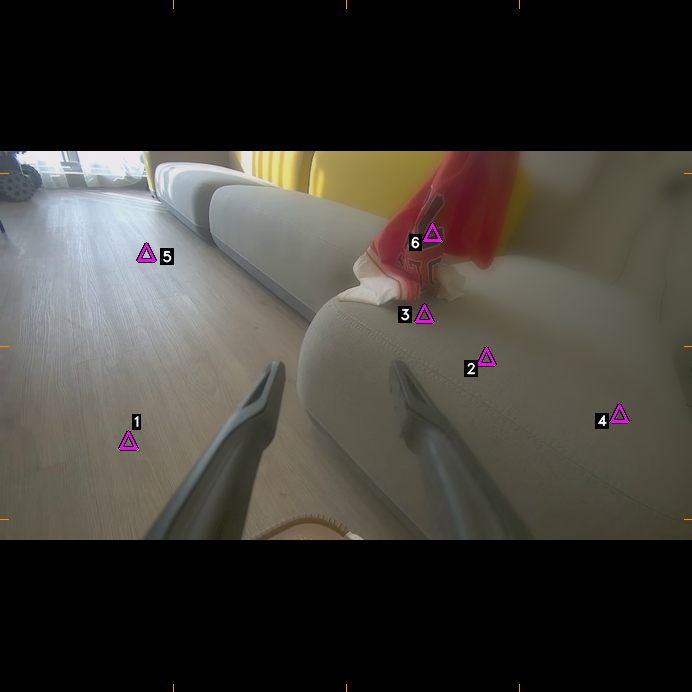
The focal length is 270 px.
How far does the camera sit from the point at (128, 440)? approximately 53.3 cm
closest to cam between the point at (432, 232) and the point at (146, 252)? the point at (432, 232)
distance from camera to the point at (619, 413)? approximately 29.4 cm
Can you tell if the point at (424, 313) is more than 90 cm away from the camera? no
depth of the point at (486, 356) approximately 35.9 cm
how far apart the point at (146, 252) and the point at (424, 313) approximately 152.4 cm
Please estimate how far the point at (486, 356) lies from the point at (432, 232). approximately 19.1 cm
